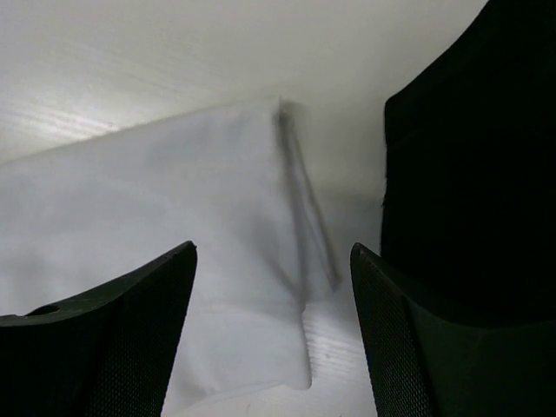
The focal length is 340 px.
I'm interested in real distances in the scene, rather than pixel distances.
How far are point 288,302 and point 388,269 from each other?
5.56 inches

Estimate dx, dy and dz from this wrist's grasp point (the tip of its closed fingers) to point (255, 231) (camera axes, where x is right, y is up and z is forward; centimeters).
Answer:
(-1.4, 0.2, 8.0)

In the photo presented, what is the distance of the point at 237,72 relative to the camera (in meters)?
0.212

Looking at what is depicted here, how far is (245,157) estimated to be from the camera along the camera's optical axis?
0.221 meters

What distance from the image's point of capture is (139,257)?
0.228 metres

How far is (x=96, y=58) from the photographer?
0.676 ft

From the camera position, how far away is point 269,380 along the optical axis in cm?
24.9

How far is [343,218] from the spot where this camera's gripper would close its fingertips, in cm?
9.5

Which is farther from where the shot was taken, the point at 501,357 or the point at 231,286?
the point at 231,286

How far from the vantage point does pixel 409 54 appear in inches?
8.49

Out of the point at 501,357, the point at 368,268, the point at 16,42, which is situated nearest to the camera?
the point at 501,357

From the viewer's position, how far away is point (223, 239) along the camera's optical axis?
0.752ft

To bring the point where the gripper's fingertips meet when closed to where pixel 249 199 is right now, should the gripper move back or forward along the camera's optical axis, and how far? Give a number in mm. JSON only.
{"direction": "forward", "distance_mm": 76}

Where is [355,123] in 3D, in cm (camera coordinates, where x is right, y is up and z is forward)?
(4.5, 5.3, 22.1)

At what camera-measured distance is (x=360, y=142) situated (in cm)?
22.3

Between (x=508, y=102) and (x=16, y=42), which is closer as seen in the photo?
(x=508, y=102)

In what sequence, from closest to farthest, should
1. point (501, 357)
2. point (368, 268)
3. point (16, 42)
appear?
point (501, 357), point (368, 268), point (16, 42)

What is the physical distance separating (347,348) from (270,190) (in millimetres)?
130

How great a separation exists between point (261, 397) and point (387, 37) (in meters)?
0.264

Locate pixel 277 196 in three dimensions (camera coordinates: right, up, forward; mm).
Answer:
(-5, 6, 226)

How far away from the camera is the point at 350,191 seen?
229mm

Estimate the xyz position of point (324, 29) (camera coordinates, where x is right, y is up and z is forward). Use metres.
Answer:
(0.024, 0.110, 0.210)

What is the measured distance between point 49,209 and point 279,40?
0.599 feet

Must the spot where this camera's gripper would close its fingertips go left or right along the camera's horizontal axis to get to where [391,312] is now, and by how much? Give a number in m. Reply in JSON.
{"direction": "right", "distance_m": 0.034}

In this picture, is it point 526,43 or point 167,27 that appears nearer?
point 526,43

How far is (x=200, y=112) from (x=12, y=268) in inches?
6.37

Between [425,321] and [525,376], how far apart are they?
0.024m
